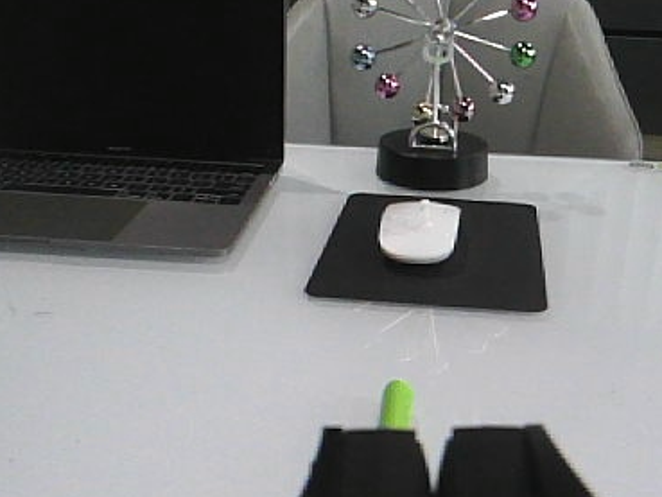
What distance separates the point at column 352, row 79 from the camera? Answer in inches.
41.3
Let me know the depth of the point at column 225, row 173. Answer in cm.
80.1
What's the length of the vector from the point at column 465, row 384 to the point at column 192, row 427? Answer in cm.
15.0
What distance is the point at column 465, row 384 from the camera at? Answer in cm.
49.3
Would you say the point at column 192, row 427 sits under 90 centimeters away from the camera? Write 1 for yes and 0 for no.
1
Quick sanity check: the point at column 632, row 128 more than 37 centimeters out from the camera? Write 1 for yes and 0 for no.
1
